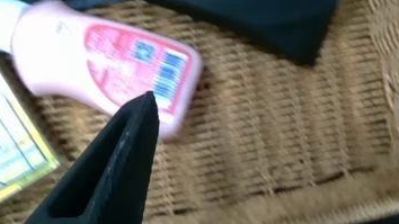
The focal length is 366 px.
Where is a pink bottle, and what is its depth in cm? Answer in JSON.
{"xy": [99, 56], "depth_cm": 18.7}
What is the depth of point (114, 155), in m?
0.091
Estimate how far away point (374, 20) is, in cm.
24.2
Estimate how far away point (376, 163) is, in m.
0.245
